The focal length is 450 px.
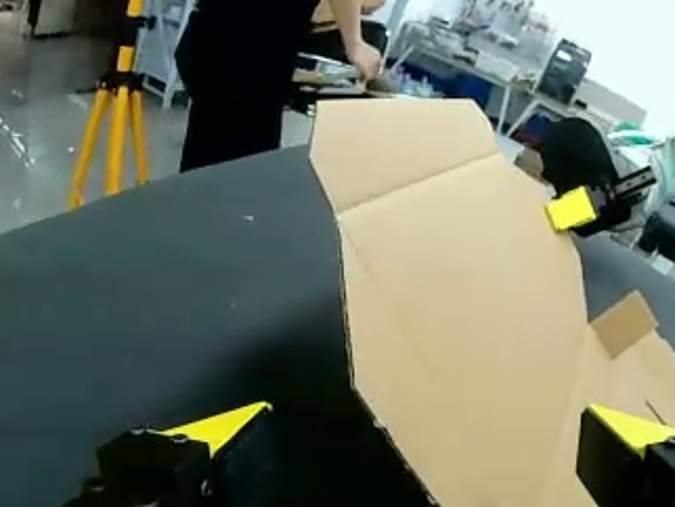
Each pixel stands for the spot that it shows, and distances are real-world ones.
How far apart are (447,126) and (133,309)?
23.2 cm

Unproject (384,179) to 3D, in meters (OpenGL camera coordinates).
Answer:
(0.021, 0.033, -0.196)

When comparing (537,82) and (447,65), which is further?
(447,65)

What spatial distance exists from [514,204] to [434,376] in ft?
0.50

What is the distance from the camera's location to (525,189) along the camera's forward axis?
286mm

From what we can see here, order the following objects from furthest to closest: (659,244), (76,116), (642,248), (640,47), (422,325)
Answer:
1. (640,47)
2. (76,116)
3. (642,248)
4. (659,244)
5. (422,325)

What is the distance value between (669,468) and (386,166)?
0.17 meters

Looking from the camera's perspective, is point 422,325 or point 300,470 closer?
point 422,325

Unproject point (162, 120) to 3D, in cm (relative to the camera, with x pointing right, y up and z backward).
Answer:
(-113.0, 81.4, -255.7)

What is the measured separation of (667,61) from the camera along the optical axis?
3.29m

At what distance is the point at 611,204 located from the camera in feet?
1.07

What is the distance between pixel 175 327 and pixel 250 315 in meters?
0.06

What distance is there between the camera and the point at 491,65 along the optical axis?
154.33 inches

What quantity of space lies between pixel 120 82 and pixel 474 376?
110.6 centimetres

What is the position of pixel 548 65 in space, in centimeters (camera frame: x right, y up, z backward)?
(195.9, 184.7, -365.4)

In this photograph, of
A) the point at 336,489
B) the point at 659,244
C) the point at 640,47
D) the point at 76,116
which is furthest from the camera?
the point at 640,47

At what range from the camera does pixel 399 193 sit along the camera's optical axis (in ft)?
0.65

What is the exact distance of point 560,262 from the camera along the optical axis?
0.28 metres

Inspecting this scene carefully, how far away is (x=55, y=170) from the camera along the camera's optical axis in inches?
69.76

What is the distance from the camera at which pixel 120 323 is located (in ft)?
0.85

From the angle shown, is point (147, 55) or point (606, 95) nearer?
point (147, 55)

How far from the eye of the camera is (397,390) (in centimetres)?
14.9

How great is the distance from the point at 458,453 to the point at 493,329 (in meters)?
0.07
